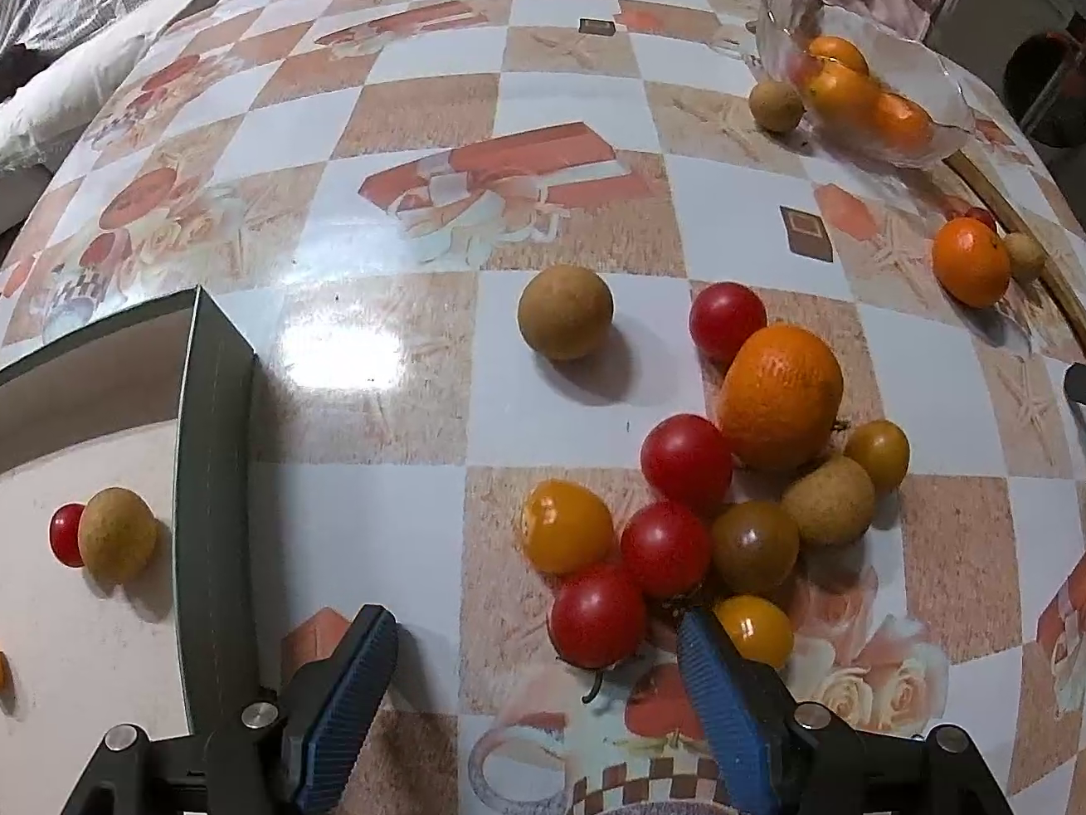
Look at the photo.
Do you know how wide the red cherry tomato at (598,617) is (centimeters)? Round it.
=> 2 cm
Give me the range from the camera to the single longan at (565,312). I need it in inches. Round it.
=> 5 in
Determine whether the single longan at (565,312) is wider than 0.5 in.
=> yes
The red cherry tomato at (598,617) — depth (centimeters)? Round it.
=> 10 cm
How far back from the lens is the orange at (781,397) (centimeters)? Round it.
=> 11 cm
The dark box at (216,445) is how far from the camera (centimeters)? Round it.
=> 11 cm
